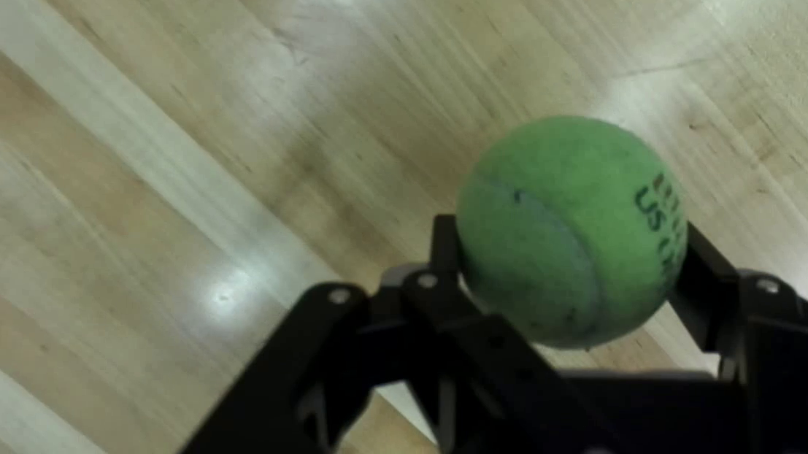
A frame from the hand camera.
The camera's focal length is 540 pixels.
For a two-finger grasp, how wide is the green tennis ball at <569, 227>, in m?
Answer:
0.057 m
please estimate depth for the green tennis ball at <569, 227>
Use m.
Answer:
0.121 m
